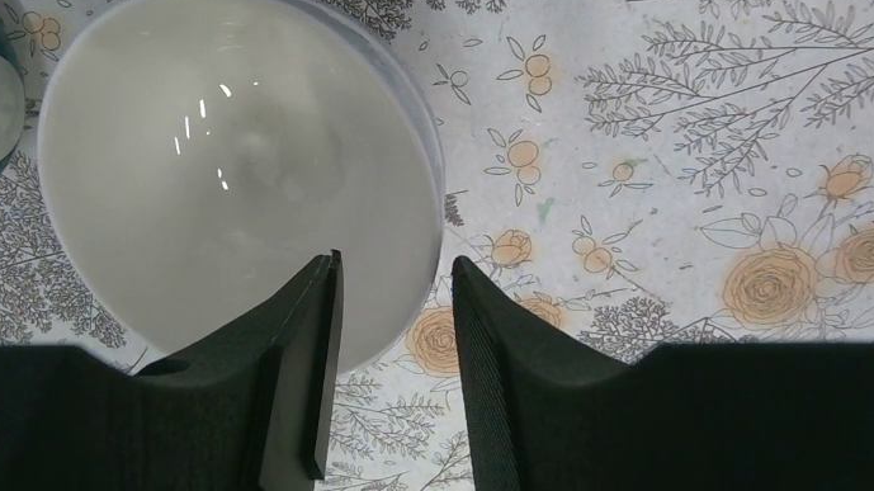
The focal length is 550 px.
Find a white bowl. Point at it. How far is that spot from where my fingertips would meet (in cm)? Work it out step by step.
Where the fingertips would meet: at (394, 261), depth ≈ 14.9 cm
White bowl: at (240, 147), depth ≈ 19.7 cm
Ahead = object depth − fingertip depth = 19.7 − 14.9 = 4.8 cm
Right of the fingertips ≈ -5.6 cm
Down from the fingertips ≈ -3.5 cm
Total distance = √(ahead² + right² + down²) = √(4.8² + (-5.6)² + (-3.5)²) = 8.2 cm
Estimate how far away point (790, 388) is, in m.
0.032
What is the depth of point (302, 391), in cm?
9.1
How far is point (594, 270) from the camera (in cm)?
24.6
